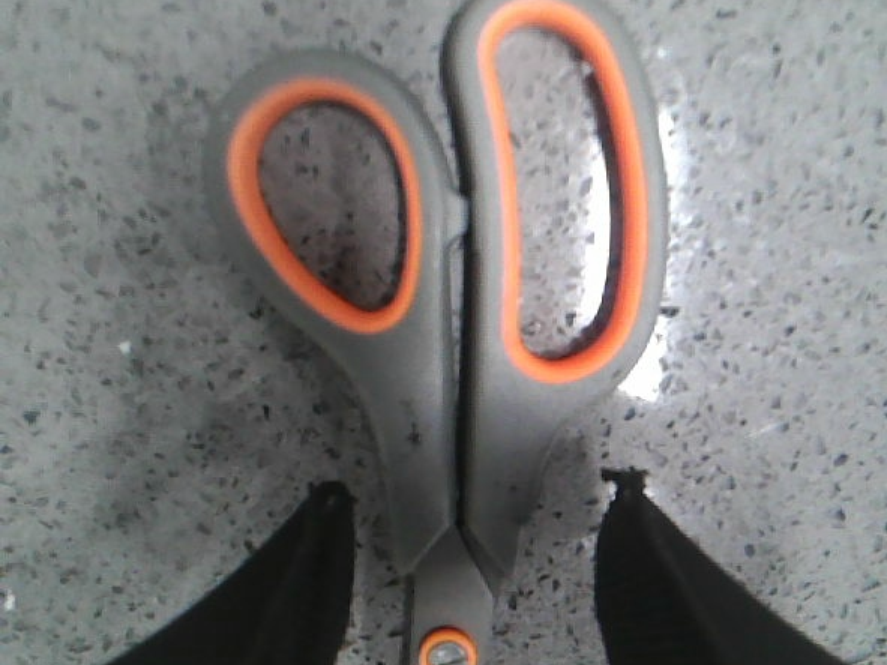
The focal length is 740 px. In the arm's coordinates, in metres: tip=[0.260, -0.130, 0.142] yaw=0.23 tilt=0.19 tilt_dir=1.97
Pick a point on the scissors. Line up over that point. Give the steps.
Scissors: at (417, 380)
Where the gripper would land: (479, 498)
Gap right in the picture: about -0.012 m
Gap up in the picture: about 0.020 m
Picture right, in the arm's axes = (cos(yaw), sin(yaw)) = (cos(0.23), sin(0.23)) = (0.974, 0.228)
Picture up, in the arm's axes = (-sin(yaw), cos(yaw)) = (-0.228, 0.974)
Move = gap right * picture right + gap up * picture up = -0.012 * (0.974, 0.228) + 0.020 * (-0.228, 0.974) = (-0.016, 0.017) m
New position = tip + move = (0.260, -0.130) + (-0.016, 0.017) = (0.244, -0.113) m
Distance to move = sqrt((-0.016)^2 + 0.017^2) = 0.023 m
Lined up before the move (within 0.02 m)? 0.023 >= 0.02, so no
